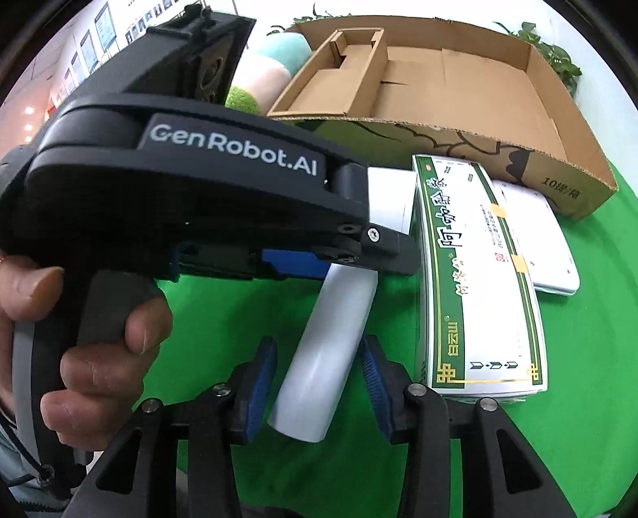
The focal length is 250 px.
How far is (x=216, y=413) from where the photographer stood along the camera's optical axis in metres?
0.061

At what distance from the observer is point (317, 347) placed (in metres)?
0.103

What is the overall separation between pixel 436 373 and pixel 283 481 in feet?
0.309

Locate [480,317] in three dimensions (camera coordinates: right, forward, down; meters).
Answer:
(0.070, 0.089, 0.024)

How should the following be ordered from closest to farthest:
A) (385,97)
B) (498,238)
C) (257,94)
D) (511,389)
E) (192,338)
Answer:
1. (511,389)
2. (498,238)
3. (192,338)
4. (257,94)
5. (385,97)

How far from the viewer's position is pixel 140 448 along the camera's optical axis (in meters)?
0.040

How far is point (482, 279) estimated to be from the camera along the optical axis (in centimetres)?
10.0

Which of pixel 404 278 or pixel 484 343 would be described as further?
pixel 404 278

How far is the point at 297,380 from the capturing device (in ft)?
0.321

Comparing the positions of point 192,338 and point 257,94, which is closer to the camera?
point 192,338

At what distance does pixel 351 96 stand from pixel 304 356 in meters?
0.217

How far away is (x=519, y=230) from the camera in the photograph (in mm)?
131

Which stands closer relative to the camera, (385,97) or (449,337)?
(449,337)

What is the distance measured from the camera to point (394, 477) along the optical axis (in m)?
0.082

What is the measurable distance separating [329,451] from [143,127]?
142 mm

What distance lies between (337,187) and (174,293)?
17.9 cm

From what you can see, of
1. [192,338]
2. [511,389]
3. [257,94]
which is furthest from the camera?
[257,94]

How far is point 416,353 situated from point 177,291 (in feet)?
0.589

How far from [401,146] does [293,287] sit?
14.9 centimetres

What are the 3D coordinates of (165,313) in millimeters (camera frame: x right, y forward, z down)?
(-59, 80, 20)

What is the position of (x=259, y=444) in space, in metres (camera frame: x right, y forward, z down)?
(-0.032, 0.102, 0.097)

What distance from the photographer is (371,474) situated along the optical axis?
8.5cm

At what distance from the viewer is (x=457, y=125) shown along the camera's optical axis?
8.81 inches
